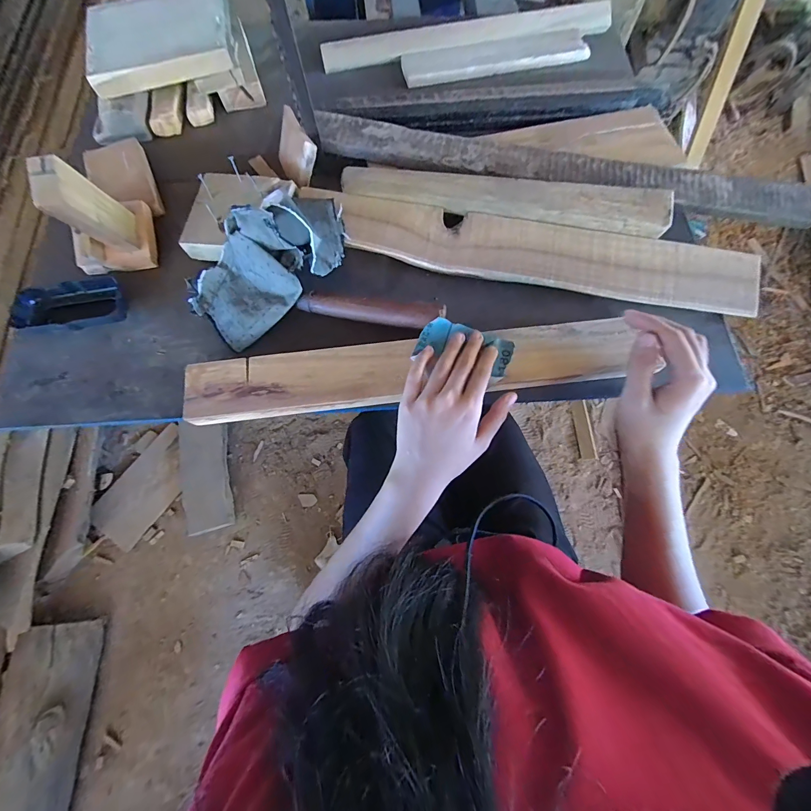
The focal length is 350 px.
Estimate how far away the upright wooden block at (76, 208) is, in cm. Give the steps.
Opposite edges: (26, 166), (138, 248)
Physical size ≈ 13.8 cm
Apparent size = √((138 − 26)² + (248 − 166)²) = 139 px
Distance = focal length × physical size ÷ apparent size = 350 × 13.8 ÷ 139 = 34.7 cm
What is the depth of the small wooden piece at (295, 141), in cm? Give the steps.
Opposite edges: (285, 105), (308, 186)
Physical size ≈ 10.3 cm
Apparent size = √((308 − 285)² + (186 − 105)²) = 84 px
Distance = focal length × physical size ÷ apparent size = 350 × 10.3 ÷ 84 = 42.9 cm
